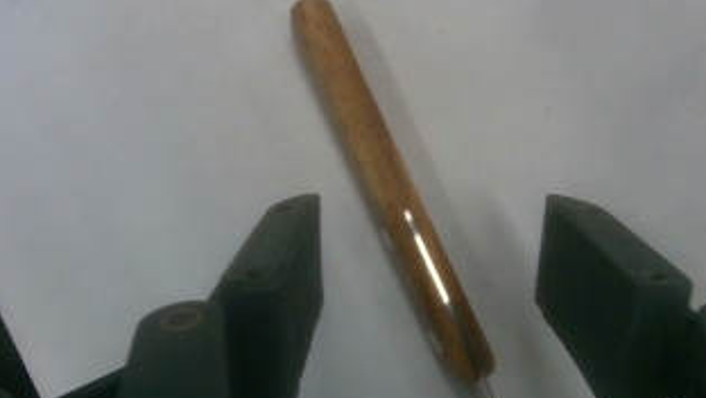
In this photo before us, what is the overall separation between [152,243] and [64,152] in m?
0.037

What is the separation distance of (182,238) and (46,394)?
0.056 meters

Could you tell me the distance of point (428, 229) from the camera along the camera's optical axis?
0.371ft

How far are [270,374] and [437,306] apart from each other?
0.165 ft

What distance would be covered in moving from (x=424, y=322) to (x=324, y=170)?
0.155 feet

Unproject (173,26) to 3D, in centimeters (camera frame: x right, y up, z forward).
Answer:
(-5.1, 4.9, 14.2)

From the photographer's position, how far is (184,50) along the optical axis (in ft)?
0.463

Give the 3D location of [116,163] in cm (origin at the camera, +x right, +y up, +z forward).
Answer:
(-6.5, 1.0, 14.1)

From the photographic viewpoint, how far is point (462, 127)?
12.8 cm

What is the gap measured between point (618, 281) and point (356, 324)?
7.2 cm

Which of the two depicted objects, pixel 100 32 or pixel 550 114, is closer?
pixel 550 114

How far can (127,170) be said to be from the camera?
5.51 inches

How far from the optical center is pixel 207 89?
0.456ft

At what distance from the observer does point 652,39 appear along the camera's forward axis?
0.122 meters

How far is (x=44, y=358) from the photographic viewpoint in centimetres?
13.9

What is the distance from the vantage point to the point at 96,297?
0.138 m

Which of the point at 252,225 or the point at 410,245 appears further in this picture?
the point at 252,225

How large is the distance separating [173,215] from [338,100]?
0.057 meters

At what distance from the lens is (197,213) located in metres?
0.136

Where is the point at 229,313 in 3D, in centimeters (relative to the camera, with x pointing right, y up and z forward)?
(-1.7, -1.6, 6.9)
